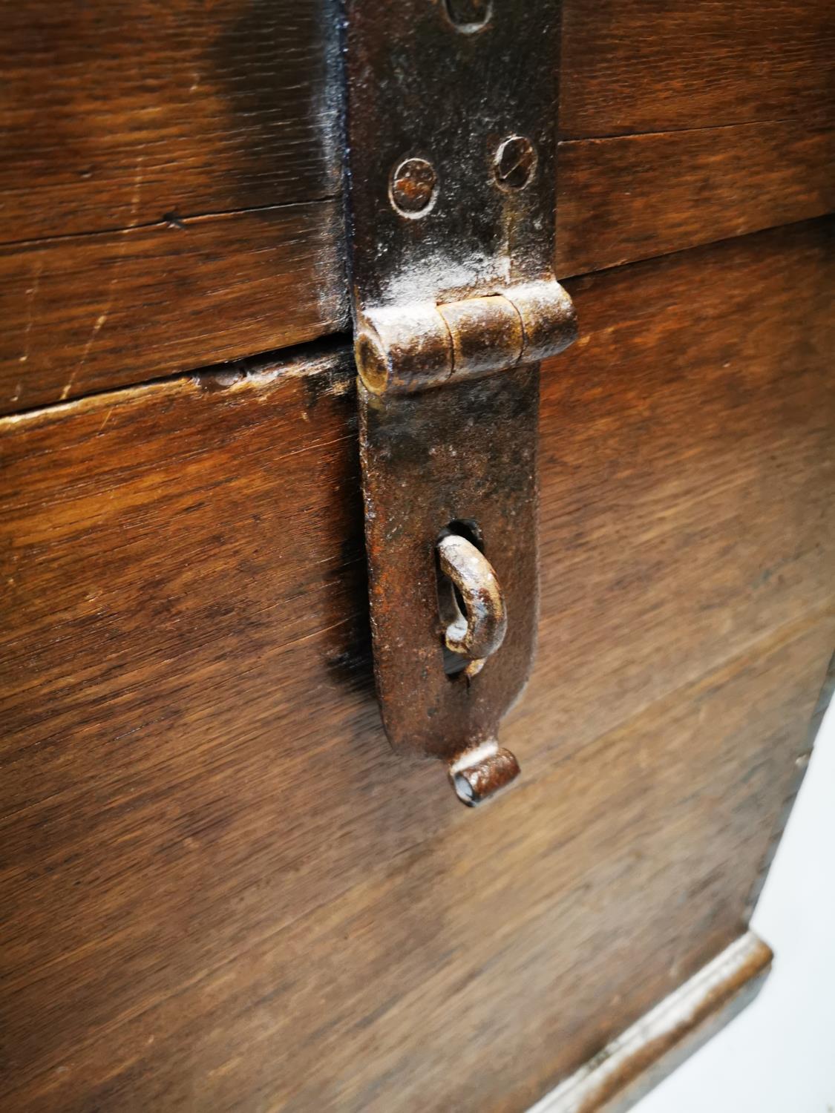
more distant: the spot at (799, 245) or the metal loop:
spot at (799, 245)
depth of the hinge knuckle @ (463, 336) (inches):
10.2
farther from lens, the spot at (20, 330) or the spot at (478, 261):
spot at (478, 261)
